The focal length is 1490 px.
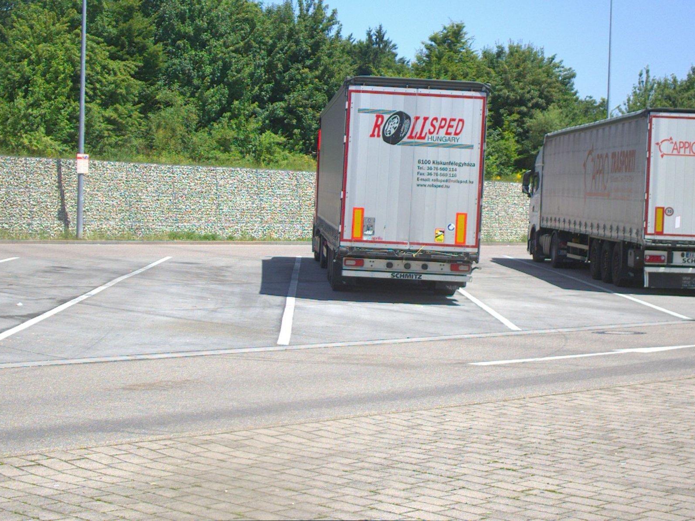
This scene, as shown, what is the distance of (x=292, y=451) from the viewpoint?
360 inches

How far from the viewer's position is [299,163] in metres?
57.4

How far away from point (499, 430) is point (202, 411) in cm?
270

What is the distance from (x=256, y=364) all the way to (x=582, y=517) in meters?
9.16

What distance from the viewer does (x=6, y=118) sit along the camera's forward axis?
1909 inches

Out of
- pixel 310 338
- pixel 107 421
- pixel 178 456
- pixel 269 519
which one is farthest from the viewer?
pixel 310 338

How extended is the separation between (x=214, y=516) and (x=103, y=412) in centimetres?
469

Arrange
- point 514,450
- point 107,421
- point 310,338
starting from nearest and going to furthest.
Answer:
point 514,450, point 107,421, point 310,338

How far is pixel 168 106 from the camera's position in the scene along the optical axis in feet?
185

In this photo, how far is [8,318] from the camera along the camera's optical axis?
67.8 feet

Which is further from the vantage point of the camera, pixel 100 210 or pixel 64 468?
pixel 100 210

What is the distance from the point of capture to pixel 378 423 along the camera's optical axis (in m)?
10.2

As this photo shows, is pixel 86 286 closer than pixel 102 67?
Yes

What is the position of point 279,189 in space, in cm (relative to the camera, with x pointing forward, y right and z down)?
(5495, -250, -262)

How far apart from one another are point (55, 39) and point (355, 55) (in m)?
15.4

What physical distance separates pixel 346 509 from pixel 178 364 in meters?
8.95

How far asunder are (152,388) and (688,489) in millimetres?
6495

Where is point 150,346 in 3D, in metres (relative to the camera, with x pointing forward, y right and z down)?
(18.23, -2.42, 1.04)

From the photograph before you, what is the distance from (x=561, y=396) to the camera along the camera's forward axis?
473 inches

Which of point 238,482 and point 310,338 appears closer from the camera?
point 238,482

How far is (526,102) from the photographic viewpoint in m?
70.8

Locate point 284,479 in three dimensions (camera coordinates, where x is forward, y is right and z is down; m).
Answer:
(8.14, -0.35, 1.19)

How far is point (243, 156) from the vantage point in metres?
55.6
